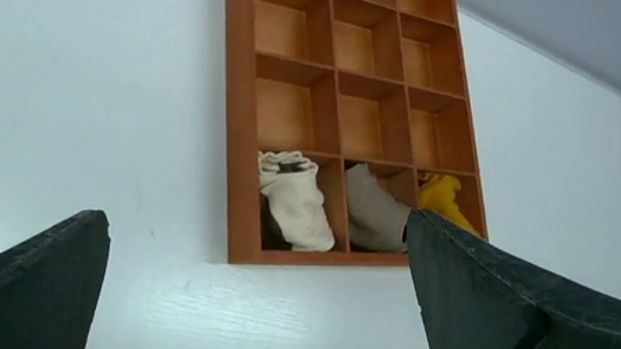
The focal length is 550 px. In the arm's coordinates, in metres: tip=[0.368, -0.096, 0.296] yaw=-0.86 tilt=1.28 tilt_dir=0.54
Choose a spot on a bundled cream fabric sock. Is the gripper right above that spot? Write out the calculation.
Bundled cream fabric sock: at (288, 174)
Spot straight below the gripper: (77, 303)
Offset right in the image ≈ 0.135 m
Offset up in the image ≈ 0.097 m
Image right, in the arm's axes = (cos(yaw), sin(yaw)) = (cos(-0.86), sin(-0.86)) = (0.652, -0.758)
Image up, in the arm's axes = (-sin(yaw), cos(yaw)) = (0.758, 0.652)
Move = offset right · image right + offset up · image up = 0.135 · (0.652, -0.758) + 0.097 · (0.758, 0.652) = (0.162, -0.039) m
New position = tip + move = (0.368, -0.096) + (0.162, -0.039) = (0.530, -0.135) m
Length of the move = √(0.162² + (-0.039)²) = 0.167 m
Lined up (within 0.02 m)? 0.167 ≥ 0.02, so no
